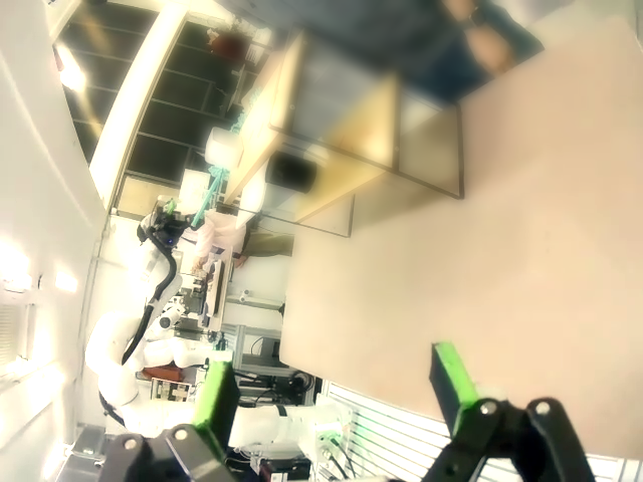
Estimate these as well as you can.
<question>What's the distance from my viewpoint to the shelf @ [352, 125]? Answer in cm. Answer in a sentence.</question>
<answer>From where the picture was taken, the shelf @ [352, 125] is about 69.2 cm away.</answer>
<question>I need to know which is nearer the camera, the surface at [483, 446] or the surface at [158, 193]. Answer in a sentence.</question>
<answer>Between the surface at [483, 446] and the surface at [158, 193], the one that comes first in depth is the surface at [483, 446].</answer>
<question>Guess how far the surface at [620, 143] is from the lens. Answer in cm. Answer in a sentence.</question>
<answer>The estimated depth of the surface at [620, 143] from the camera is 33.2 cm.</answer>
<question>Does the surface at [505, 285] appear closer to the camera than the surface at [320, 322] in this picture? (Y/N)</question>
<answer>Y.</answer>
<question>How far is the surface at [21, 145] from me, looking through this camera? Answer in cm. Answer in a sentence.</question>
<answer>As far as I can tell, the surface at [21, 145] is 181.9 cm from the camera.</answer>
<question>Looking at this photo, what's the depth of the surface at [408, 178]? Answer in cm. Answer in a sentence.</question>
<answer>Seen from the camera, the surface at [408, 178] lies at a depth of 54.7 cm.</answer>
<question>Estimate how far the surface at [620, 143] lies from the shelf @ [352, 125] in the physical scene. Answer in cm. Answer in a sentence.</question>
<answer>The distance separating the shelf @ [352, 125] and the surface at [620, 143] is roughly 49.5 cm.</answer>
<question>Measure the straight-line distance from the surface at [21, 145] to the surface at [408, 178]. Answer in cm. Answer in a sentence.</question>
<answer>Between the surface at [21, 145] and the surface at [408, 178], the distance is 264.5 cm.</answer>
